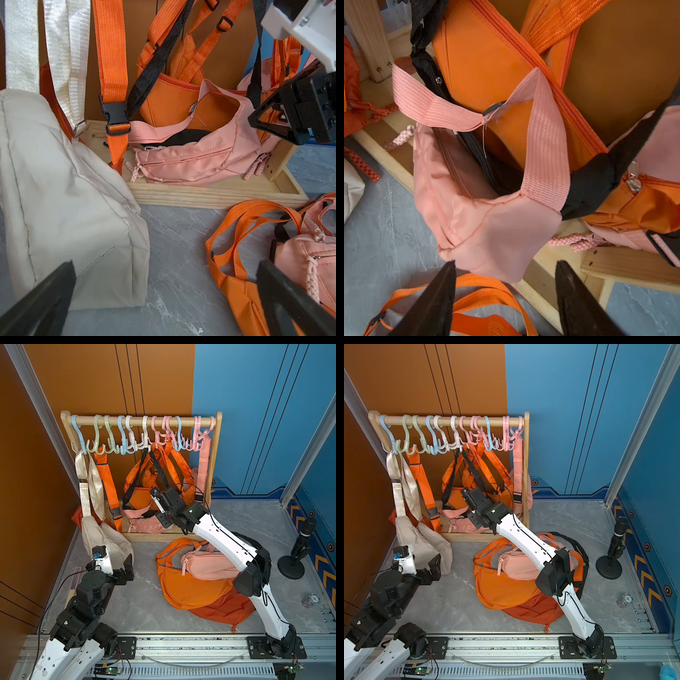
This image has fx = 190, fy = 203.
Query: How do the surface at (39, 278) and the surface at (99, 50) compare, which is closer to the camera?
Result: the surface at (39, 278)
Query: Is the waist bag near (194, 157) or is the pale wooden rack near (209, 194) the farther one from the camera?
Result: the pale wooden rack
Query: Camera distance of the cream canvas bag near (66, 189)?
Result: 176 millimetres
